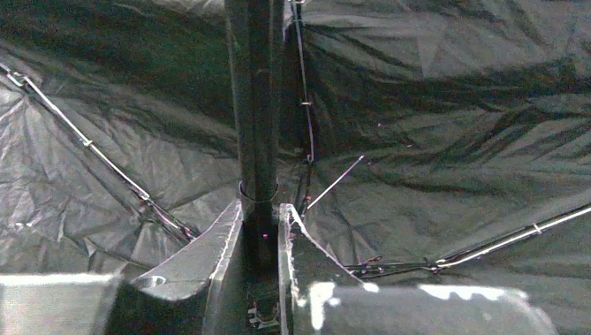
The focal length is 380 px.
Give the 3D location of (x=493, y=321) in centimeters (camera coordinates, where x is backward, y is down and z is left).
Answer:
(-3.2, 1.3, -1.6)

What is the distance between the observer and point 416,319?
3.2cm

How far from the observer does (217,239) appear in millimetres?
101

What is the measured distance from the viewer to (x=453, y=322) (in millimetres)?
32

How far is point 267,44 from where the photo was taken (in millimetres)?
67

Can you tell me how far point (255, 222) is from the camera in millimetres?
107

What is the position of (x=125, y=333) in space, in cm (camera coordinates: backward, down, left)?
(-3.2, 1.4, 1.5)

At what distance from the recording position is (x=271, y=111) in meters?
0.079

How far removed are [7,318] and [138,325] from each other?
10 millimetres

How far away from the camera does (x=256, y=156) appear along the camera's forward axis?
0.087 metres

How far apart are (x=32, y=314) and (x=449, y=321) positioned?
3.4 cm

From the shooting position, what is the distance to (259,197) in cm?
9.8

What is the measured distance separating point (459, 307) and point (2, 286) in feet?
0.130

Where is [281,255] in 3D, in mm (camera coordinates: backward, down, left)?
(-93, 21, 4)

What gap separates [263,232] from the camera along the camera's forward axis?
0.110 metres
